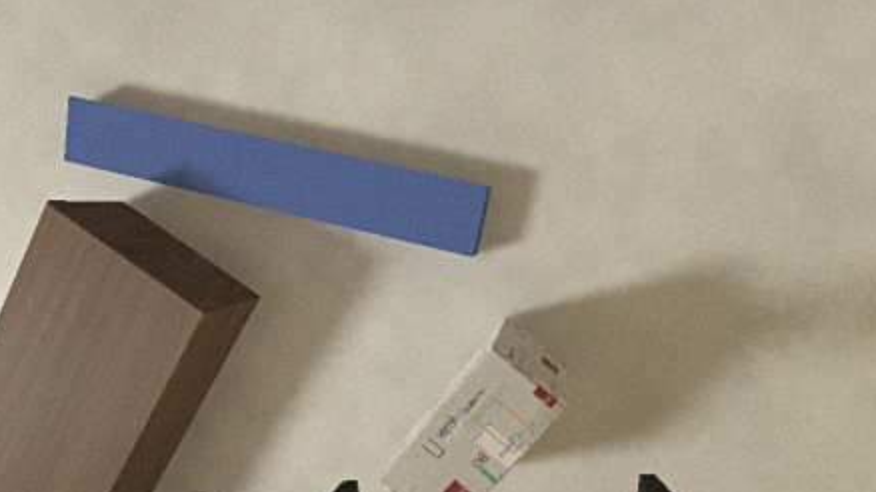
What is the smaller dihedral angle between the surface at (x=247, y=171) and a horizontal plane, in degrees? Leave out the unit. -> 0
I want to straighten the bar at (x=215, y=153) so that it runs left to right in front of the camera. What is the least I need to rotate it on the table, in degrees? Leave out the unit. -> 12
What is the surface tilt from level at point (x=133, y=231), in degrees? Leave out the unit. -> 90
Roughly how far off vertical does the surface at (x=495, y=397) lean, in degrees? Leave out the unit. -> 90
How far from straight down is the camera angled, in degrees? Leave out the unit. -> 15
